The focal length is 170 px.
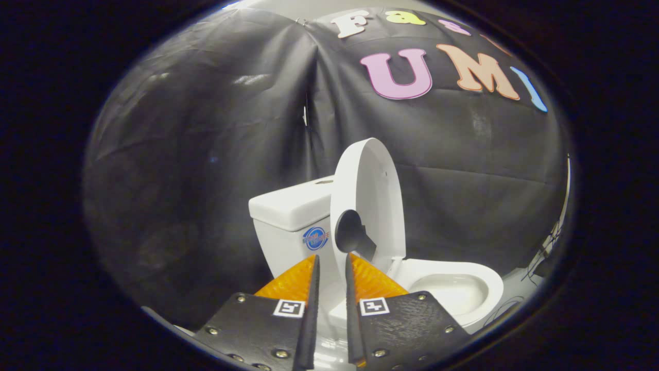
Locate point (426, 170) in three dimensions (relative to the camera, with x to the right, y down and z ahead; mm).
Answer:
(381, -104, 619)

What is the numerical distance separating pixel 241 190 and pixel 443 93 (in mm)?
885

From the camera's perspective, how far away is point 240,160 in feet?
1.523

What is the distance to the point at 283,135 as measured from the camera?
56.4 centimetres

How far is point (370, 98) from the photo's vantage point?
0.671 m

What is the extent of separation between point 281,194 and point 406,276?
0.441 meters

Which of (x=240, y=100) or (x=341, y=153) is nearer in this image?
(x=240, y=100)

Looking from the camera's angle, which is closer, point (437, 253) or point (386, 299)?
point (386, 299)

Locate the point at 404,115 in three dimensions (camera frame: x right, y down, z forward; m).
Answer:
(0.303, -0.382, 0.613)

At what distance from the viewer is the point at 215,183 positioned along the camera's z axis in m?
0.420

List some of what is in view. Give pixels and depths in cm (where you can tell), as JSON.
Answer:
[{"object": "toilet lid", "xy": [368, 201]}, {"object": "tank", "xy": [290, 216], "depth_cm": 20.9}]

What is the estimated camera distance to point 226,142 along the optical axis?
426 millimetres

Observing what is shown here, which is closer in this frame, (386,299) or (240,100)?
(386,299)

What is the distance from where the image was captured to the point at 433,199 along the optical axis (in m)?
0.625

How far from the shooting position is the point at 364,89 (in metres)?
0.670

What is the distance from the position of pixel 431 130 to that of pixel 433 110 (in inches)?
4.06

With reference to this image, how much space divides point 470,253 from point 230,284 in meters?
1.013

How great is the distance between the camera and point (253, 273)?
50.3cm
